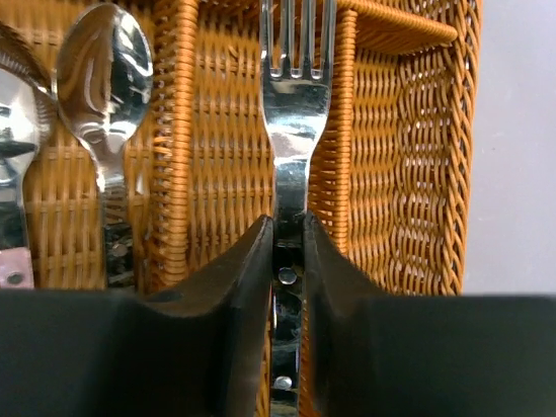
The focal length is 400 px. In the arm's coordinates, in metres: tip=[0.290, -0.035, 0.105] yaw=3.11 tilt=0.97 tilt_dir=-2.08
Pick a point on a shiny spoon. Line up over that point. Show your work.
Shiny spoon: pixel (17, 103)
Spot straight below the gripper: (208, 200)
Offset right in the image ≈ -0.087 m
Offset up in the image ≈ 0.047 m
Image right, in the arm's axes = (cos(yaw), sin(yaw)) = (cos(3.11), sin(3.11)) = (-1.000, 0.032)
Image up, in the arm's axes = (-sin(yaw), cos(yaw)) = (-0.032, -1.000)
Move = offset right × image right + offset up × image up = -0.087 × (-1.000, 0.032) + 0.047 × (-0.032, -1.000) = (0.085, -0.050) m
Target = tip + move = (0.290, -0.035) + (0.085, -0.050) = (0.375, -0.085) m
Distance to move = √(0.085² + (-0.050)²) = 0.099 m
Already lined up (within 0.02 m)? 0.099 ≥ 0.02, so no
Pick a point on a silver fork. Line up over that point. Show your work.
Silver fork: pixel (297, 93)
Spot straight below the gripper: (208, 200)
Offset right in the image ≈ -0.002 m
Offset up in the image ≈ 0.047 m
Image right, in the arm's axes = (cos(yaw), sin(yaw)) = (cos(3.11), sin(3.11)) = (-1.000, 0.032)
Image up, in the arm's axes = (-sin(yaw), cos(yaw)) = (-0.032, -1.000)
Move = offset right × image right + offset up × image up = -0.002 × (-1.000, 0.032) + 0.047 × (-0.032, -1.000) = (0.000, -0.047) m
Target = tip + move = (0.290, -0.035) + (0.000, -0.047) = (0.290, -0.082) m
Distance to move = √(0.000² + (-0.047)²) = 0.047 m
Already lined up (within 0.02 m)? 0.047 ≥ 0.02, so no
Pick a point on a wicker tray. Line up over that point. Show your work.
Wicker tray: pixel (389, 188)
Spot straight below the gripper: (208, 200)
Offset right in the image ≈ 0.141 m
Offset up in the image ≈ 0.000 m
Image right, in the arm's axes = (cos(yaw), sin(yaw)) = (cos(3.11), sin(3.11)) = (-1.000, 0.032)
Image up, in the arm's axes = (-sin(yaw), cos(yaw)) = (-0.032, -1.000)
Move = offset right × image right + offset up × image up = 0.141 × (-1.000, 0.032) + 0.000 × (-0.032, -1.000) = (-0.141, 0.005) m
Target = tip + move = (0.290, -0.035) + (-0.141, 0.005) = (0.149, -0.030) m
Distance to move = √((-0.141)² + 0.005²) = 0.141 m
Already lined up (within 0.02 m)? 0.141 ≥ 0.02, so no
